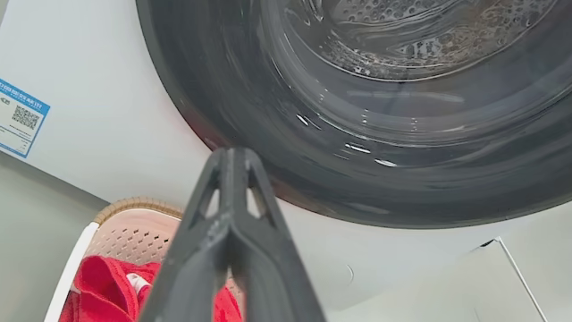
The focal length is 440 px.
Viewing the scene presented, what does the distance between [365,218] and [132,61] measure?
0.299m

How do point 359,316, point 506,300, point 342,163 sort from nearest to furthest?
point 342,163, point 359,316, point 506,300

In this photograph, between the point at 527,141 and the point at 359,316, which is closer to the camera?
the point at 527,141

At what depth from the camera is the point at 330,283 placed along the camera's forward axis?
0.679 metres

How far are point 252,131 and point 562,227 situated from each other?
1.865 meters

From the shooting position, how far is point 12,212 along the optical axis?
503mm

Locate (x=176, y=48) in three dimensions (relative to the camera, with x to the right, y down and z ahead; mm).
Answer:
(-94, -97, 361)

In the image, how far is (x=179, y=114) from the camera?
44.8 cm

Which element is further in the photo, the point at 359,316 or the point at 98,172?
the point at 359,316

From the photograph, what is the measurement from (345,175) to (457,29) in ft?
0.576

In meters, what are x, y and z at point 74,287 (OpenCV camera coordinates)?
(-0.203, 0.123, 0.397)

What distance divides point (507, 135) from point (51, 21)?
45.8cm

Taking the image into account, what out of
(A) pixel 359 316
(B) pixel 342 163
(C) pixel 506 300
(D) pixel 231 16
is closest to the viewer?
(D) pixel 231 16

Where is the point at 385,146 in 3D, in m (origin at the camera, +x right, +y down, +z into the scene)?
(0.103, -0.016, 0.472)

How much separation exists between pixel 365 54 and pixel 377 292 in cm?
40.4

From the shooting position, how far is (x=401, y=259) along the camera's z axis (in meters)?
0.624

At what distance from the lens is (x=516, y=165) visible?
469 mm

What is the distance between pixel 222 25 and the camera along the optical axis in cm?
36.3

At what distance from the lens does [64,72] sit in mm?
415

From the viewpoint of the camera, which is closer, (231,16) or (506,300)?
(231,16)

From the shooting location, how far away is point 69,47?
0.396m

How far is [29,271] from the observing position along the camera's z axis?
0.478 meters

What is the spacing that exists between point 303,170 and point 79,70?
0.251 metres
